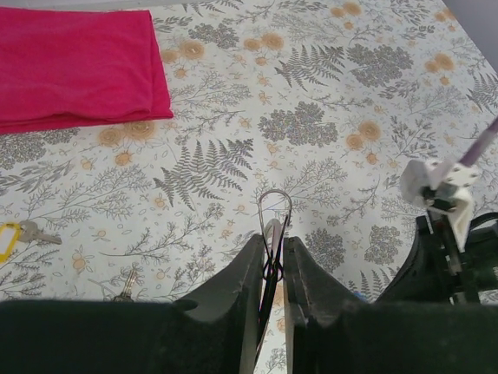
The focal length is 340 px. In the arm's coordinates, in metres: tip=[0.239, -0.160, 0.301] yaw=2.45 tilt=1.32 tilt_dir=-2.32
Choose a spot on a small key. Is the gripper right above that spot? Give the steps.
Small key: at (31, 232)
Spot straight below the gripper: (217, 316)
Gap right in the image ≈ -0.224 m
Gap up in the image ≈ 0.086 m
Image right, in the arm's axes = (cos(yaw), sin(yaw)) = (cos(2.45), sin(2.45)) = (-0.770, 0.638)
Image up, in the arm's axes = (-sin(yaw), cos(yaw)) = (-0.638, -0.770)
Move = gap right × image right + gap up × image up = -0.224 × (-0.770, 0.638) + 0.086 × (-0.638, -0.770) = (0.118, -0.209) m
Goal = tip + move = (0.239, -0.160) + (0.118, -0.209) = (0.357, -0.369) m
Length of the move = √(0.118² + (-0.209)²) = 0.240 m
Lined up (within 0.02 m)? 0.240 ≥ 0.02, so no
